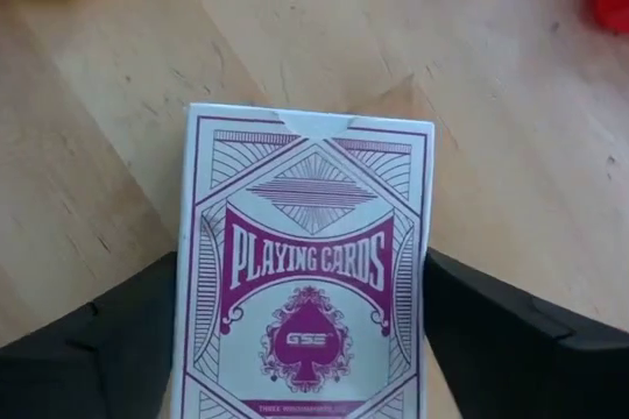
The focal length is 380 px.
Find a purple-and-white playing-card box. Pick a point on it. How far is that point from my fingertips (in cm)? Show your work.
Where the fingertips would meet: pixel (307, 271), depth ~ 10.9 cm
Purple-and-white playing-card box: pixel (308, 184), depth ~ 8.7 cm
Ahead = object depth - fingertip depth = 8.7 - 10.9 = -2.2 cm
Right of the fingertips ~ -0.2 cm
Down from the fingertips ~ -2.4 cm
Total distance = sqrt(ahead**2 + right**2 + down**2) = sqrt((-2.2)**2 + (-0.2)**2 + (-2.4)**2) = 3.3 cm
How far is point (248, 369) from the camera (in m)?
0.084
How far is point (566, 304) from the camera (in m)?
0.119
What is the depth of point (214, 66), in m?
0.110
